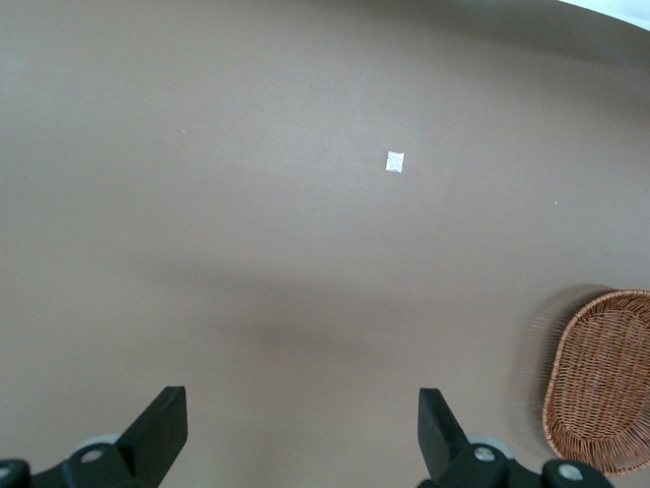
What's the camera's distance to the basket at (604, 380) (millimetres)?

approx. 643 millimetres

What's the camera's distance to the spot at (287, 314) (millimetres)?

approx. 611 millimetres

What's the camera's distance to the spot at (77, 238) (millimetres)?

approx. 586 millimetres

What's the camera's distance to the spot at (282, 269) (millimetres)?

approx. 602 millimetres

What's the camera's distance to the spot at (456, 238) (millimetres)?

approx. 604 millimetres

What's the camera's distance to the spot at (228, 333) (millimetres)?

approx. 612 millimetres

